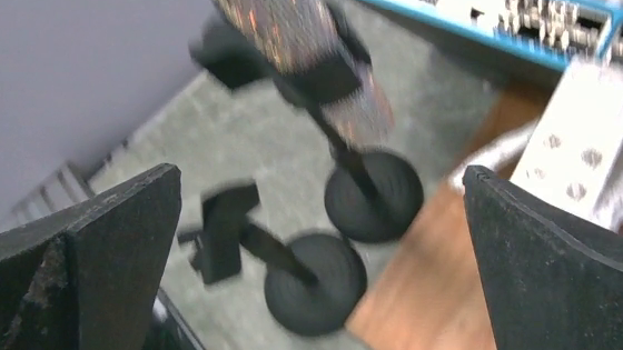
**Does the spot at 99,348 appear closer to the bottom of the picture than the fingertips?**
Yes.

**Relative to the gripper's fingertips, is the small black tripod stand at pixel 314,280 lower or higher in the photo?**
The small black tripod stand at pixel 314,280 is lower in the photo.

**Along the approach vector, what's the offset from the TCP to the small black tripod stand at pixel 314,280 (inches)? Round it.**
That'd be 4 inches.

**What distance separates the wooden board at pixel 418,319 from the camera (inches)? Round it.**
About 18 inches.

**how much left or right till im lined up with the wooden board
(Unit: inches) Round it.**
Probably 3 inches right.

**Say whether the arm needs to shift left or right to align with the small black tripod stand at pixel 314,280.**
Going by the photo, left.

